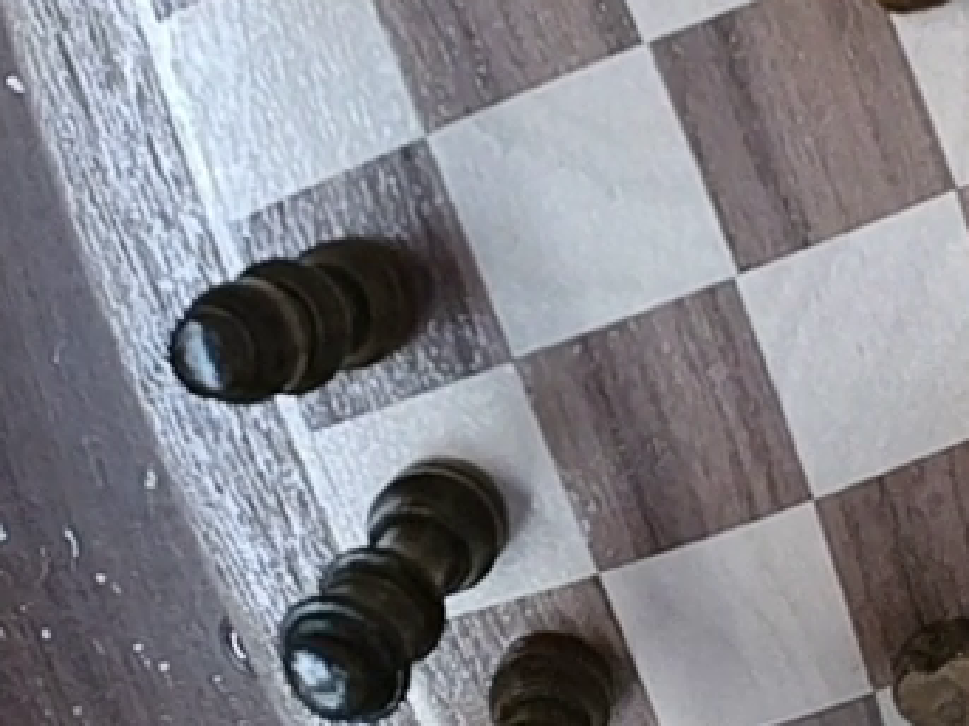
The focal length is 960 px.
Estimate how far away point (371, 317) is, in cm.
11.2
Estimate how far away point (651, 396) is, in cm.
11.9
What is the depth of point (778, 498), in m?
0.117
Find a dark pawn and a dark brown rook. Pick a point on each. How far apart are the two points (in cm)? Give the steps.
Dark pawn: pixel (351, 639), depth ~ 8.0 cm
Dark brown rook: pixel (557, 682), depth ~ 11.5 cm
Offset across the image ~ 2.8 cm
Depth offset = 11.5 - 8.0 = 3.5 cm
Straight-line distance = sqrt(offset across the image**2 + depth offset**2) = sqrt(2.8**2 + 3.5**2) = 4.5 cm
